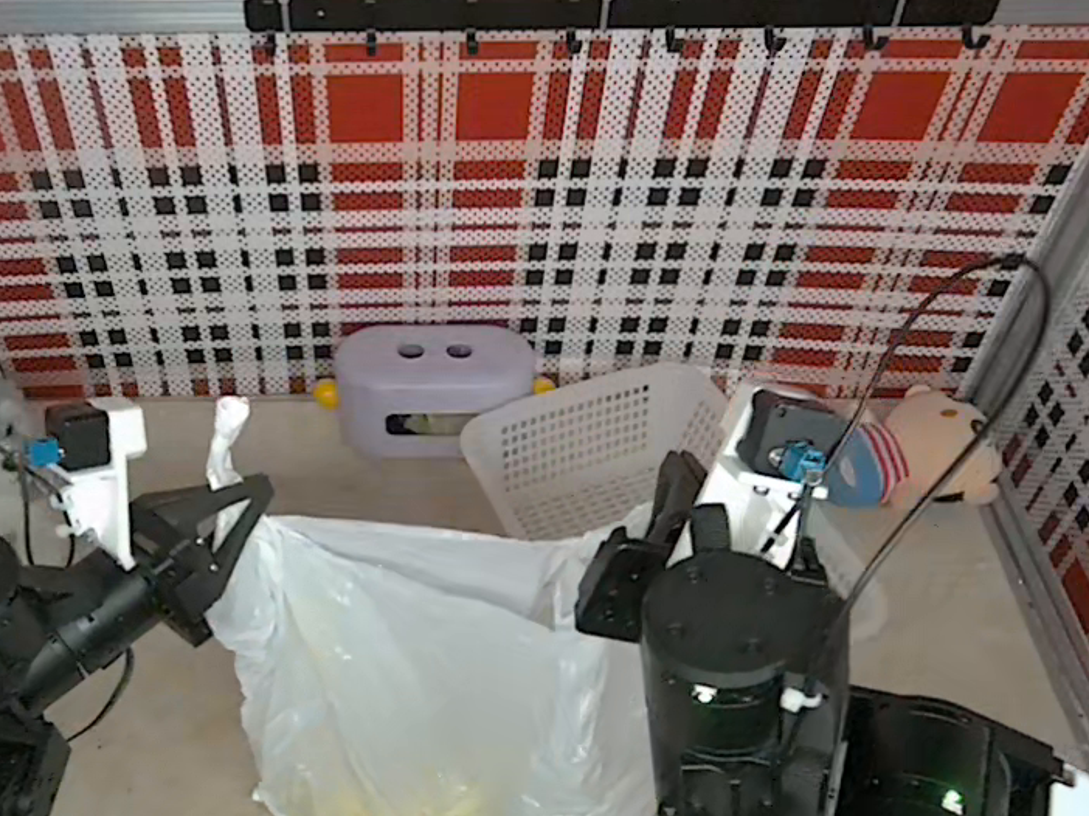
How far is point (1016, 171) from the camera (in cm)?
106.3
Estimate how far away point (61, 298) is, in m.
1.175
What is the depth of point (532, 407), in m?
1.107
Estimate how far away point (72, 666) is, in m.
0.630
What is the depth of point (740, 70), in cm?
99.0
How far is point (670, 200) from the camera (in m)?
1.101
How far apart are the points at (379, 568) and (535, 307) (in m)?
0.610
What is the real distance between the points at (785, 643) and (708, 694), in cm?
3.1
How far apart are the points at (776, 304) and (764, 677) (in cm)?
91.2
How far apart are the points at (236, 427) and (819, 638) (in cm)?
36.2
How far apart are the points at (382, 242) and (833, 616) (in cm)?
82.4
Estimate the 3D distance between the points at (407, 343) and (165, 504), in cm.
54.2
